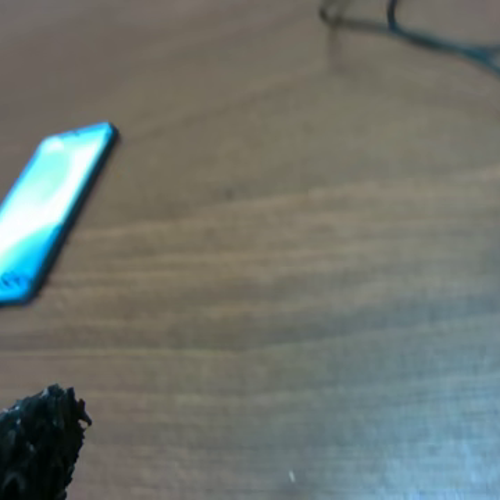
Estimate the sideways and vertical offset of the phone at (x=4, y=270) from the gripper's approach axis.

Left: 0.190m / down: 0.058m

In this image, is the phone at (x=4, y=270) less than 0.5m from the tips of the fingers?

Yes

